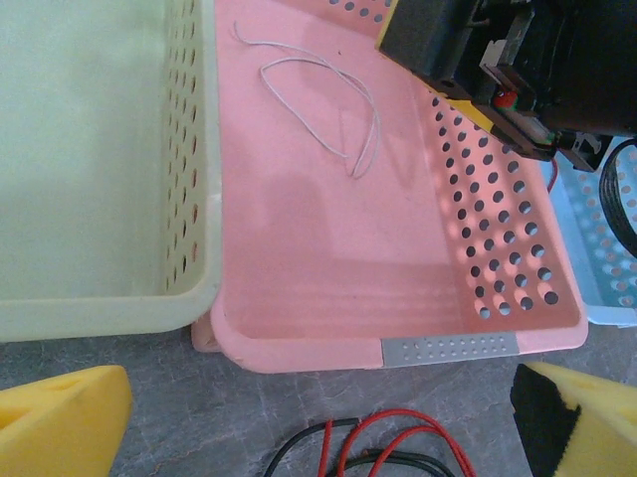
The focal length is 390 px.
Looking across the image horizontally, which side of the gripper fingers is the pink basket at pixel (425,260) on?
A) left
B) right
=> B
In camera terms, the target is the pink basket at pixel (425,260): what left/right, up/down and forward/back move should the blue basket at pixel (604,268) make to get there?
A) 20.7 centimetres right, 1.4 centimetres up and 9.8 centimetres back
B) 20.7 centimetres left, 1.4 centimetres up and 9.8 centimetres back
=> B
